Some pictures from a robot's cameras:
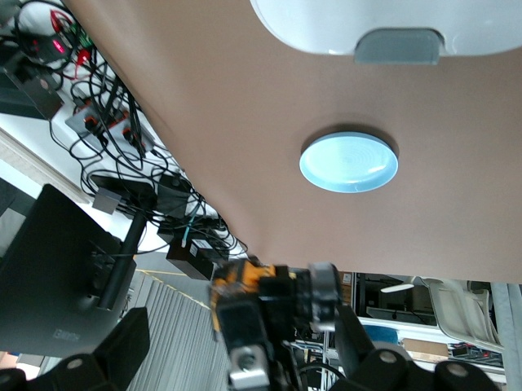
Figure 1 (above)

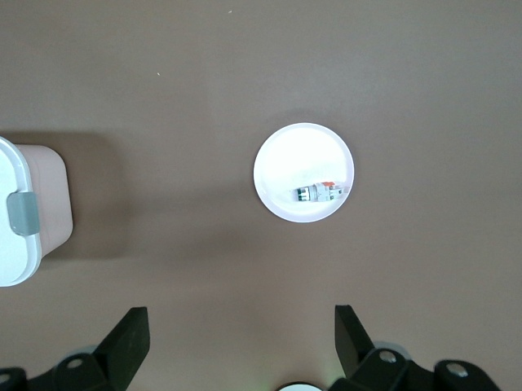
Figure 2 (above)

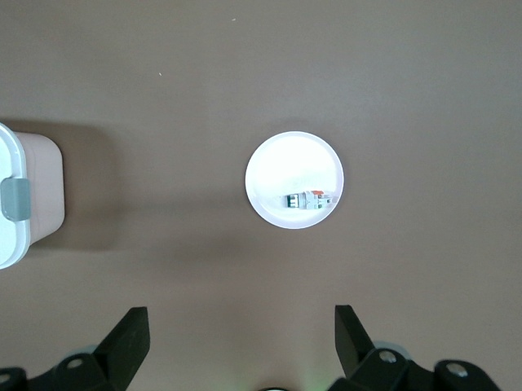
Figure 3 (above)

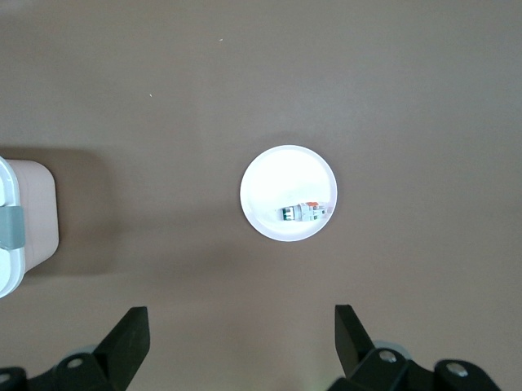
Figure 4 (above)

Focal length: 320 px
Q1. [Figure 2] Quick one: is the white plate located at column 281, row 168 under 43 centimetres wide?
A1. yes

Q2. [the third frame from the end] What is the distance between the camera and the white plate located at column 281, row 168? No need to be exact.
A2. 59 centimetres or so.

